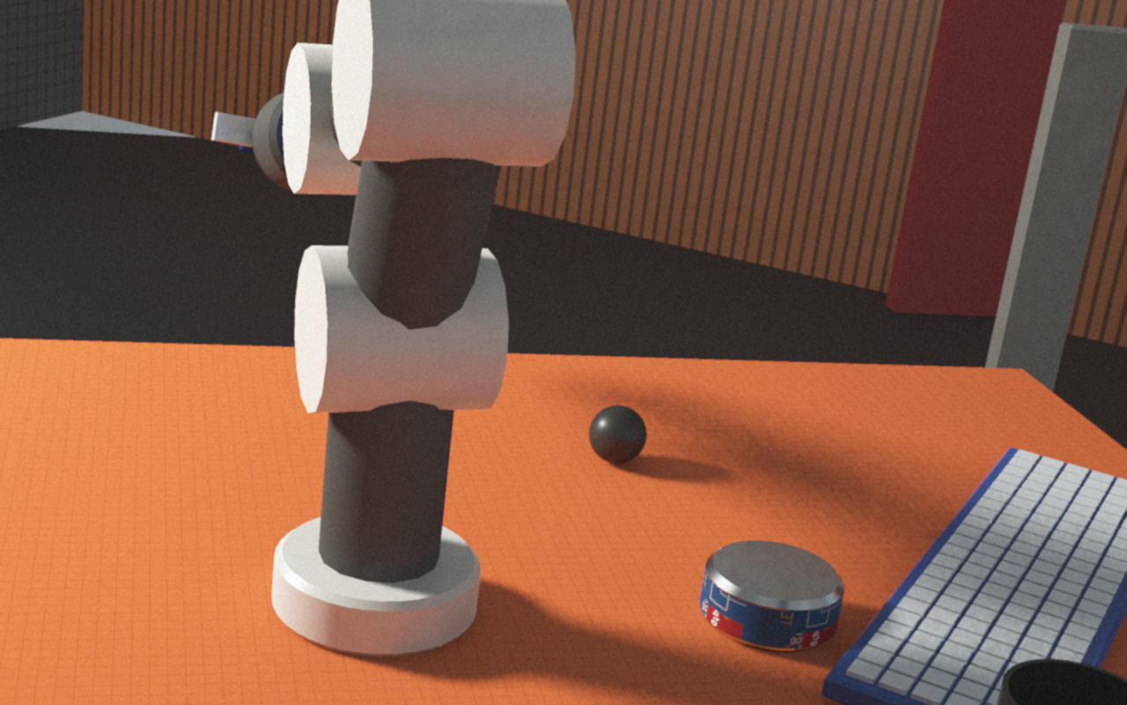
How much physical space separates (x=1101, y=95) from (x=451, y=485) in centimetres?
143.2

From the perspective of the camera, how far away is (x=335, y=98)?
835 millimetres

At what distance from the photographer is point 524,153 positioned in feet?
2.666

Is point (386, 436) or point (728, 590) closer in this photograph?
point (386, 436)

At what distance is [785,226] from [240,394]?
134.64 inches

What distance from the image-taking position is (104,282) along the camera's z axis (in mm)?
3831

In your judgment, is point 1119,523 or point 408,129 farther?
point 1119,523

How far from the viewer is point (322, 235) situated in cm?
437.5

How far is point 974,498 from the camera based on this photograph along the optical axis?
1197 millimetres

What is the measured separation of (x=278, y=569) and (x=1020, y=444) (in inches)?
26.42

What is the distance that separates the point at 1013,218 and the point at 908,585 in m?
3.412

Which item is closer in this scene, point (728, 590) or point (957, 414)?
point (728, 590)

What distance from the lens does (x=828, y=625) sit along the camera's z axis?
98.7 centimetres

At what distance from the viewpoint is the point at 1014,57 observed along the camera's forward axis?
4131mm

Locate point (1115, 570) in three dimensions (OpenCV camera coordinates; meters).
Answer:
(0.368, 0.145, 1.105)

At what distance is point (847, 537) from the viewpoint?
1.144 metres

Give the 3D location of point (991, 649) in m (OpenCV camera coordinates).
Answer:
(0.254, 0.175, 0.982)

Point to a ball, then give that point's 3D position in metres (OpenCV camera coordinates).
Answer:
[617, 434], at (0.039, 0.059, 1.191)
